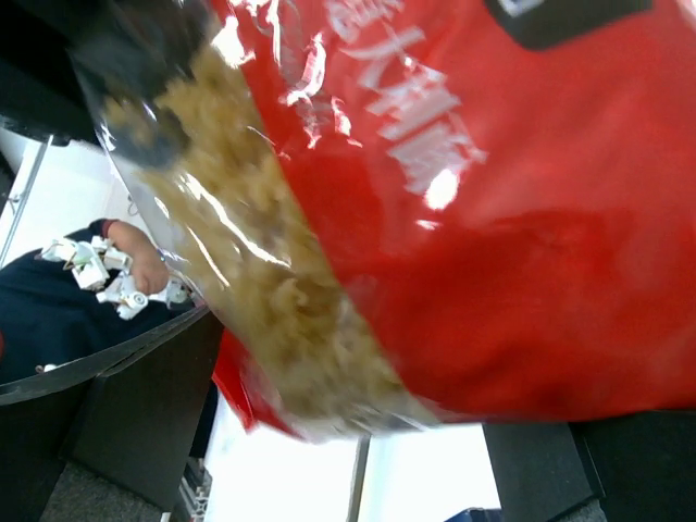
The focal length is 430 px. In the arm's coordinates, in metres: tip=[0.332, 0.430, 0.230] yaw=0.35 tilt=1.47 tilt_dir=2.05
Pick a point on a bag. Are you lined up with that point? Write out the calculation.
Bag: pixel (458, 216)
Where the gripper would land if lowered straight down: (635, 393)
Error right in the image ≈ 0.080 m, ignoring height (the point only appears left of the landing spot because of the viewpoint)
Error up in the image ≈ -0.019 m, ignoring height (the point only appears above the landing spot because of the viewpoint)
Image right, in the arm's axes = (cos(yaw), sin(yaw)) = (cos(0.35), sin(0.35)) = (0.939, 0.343)
Image up, in the arm's axes = (-sin(yaw), cos(yaw)) = (-0.343, 0.939)
Move = error right × image right + error up × image up = 0.080 × (0.939, 0.343) + (-0.019) × (-0.343, 0.939) = (0.082, 0.010) m
Goal = tip + move = (0.332, 0.430) + (0.082, 0.010) = (0.414, 0.440) m
Distance to move = √(0.082² + 0.010²) = 0.083 m
Lined up (within 0.02 m)? 0.083 ≥ 0.02, so no
